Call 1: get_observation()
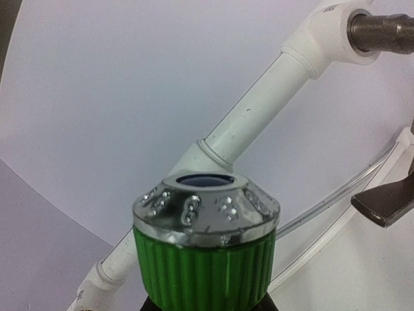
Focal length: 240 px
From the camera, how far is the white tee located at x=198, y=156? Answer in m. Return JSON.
{"answer_m": 0.171}
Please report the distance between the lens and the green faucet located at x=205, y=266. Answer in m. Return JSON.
{"answer_m": 0.054}
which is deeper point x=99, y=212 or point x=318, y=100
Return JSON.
{"answer": "point x=99, y=212"}
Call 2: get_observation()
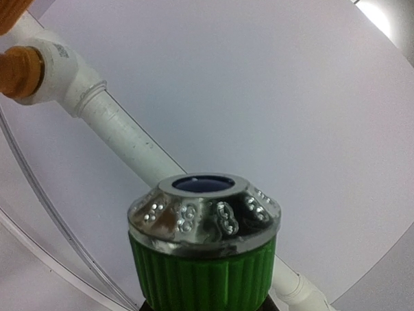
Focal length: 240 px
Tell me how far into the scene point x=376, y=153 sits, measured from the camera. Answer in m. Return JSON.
{"answer_m": 0.433}
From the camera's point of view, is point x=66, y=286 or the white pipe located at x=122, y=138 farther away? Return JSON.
{"answer": "point x=66, y=286"}
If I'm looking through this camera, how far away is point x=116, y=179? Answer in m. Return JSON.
{"answer_m": 0.509}
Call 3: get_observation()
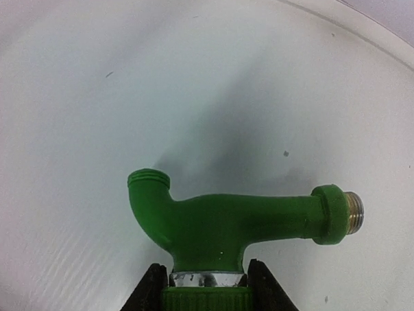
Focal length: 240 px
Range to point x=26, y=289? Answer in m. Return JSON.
{"answer_m": 0.108}
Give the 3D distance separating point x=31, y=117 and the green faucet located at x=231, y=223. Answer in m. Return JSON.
{"answer_m": 0.167}
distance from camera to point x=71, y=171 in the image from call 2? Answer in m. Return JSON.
{"answer_m": 0.525}
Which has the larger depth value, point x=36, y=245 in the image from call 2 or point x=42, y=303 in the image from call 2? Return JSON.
{"answer": "point x=36, y=245 in the image from call 2"}
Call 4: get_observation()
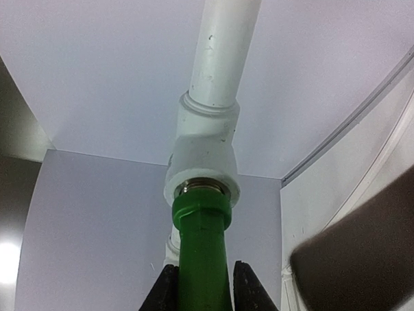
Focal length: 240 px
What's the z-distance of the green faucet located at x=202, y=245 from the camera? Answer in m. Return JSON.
{"answer_m": 0.085}
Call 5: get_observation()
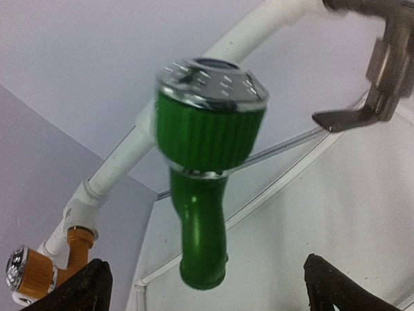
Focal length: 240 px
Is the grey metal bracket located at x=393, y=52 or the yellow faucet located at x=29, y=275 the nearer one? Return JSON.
{"answer": "grey metal bracket"}
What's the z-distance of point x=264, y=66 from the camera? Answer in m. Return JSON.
{"answer_m": 0.488}
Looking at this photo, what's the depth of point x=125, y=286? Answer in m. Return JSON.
{"answer_m": 0.762}
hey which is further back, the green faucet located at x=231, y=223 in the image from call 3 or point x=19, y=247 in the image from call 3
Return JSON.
{"answer": "point x=19, y=247 in the image from call 3"}
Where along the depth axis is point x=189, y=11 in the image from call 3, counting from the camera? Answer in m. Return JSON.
{"answer_m": 0.196}
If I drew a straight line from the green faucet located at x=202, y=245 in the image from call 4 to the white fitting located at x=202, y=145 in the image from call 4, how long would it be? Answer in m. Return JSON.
{"answer_m": 0.048}
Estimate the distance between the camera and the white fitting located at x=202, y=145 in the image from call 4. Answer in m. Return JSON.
{"answer_m": 0.113}
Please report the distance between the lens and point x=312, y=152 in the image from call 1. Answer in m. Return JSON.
{"answer_m": 0.499}
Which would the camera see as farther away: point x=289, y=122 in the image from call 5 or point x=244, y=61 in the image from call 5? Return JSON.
{"answer": "point x=289, y=122 in the image from call 5"}
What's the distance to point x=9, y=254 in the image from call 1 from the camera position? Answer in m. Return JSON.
{"answer_m": 0.530}
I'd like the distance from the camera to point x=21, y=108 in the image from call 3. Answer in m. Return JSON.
{"answer_m": 0.148}
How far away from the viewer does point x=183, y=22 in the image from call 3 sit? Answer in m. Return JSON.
{"answer_m": 0.190}
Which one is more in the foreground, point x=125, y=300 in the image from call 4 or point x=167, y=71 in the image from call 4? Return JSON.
{"answer": "point x=167, y=71 in the image from call 4"}
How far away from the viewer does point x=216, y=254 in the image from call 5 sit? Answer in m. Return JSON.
{"answer_m": 0.090}
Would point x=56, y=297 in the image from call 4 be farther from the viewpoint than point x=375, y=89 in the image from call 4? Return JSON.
{"answer": true}
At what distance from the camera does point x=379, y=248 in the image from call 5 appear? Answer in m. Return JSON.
{"answer_m": 0.309}
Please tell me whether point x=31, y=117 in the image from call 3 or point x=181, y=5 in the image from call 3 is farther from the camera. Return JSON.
{"answer": "point x=181, y=5 in the image from call 3"}
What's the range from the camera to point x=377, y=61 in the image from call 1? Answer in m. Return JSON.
{"answer_m": 0.364}
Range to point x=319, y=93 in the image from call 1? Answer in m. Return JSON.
{"answer_m": 0.426}
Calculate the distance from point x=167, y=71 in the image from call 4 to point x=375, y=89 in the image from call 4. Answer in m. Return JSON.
{"answer_m": 0.475}
